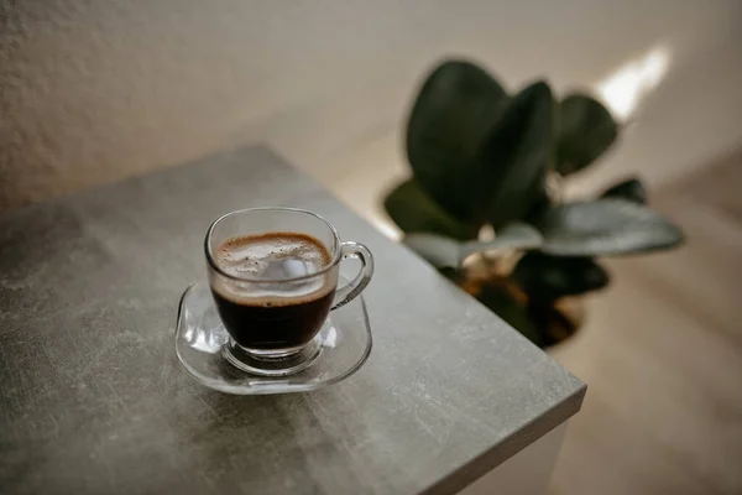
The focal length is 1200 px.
The cup rim seen at <271, 280> has a depth from the camera of 67.2 cm.
Width-wise, the glass cup seen at <278, 286> comes in at 8.8 cm.
In real life, the glass saucer seen at <233, 380> is about 11.7 cm long.
The distance between the camera and the plant pot seen at <520, 303> comes out to 97.0 cm.
In real life, the cup rim seen at <271, 280> is about 7.7 cm long.
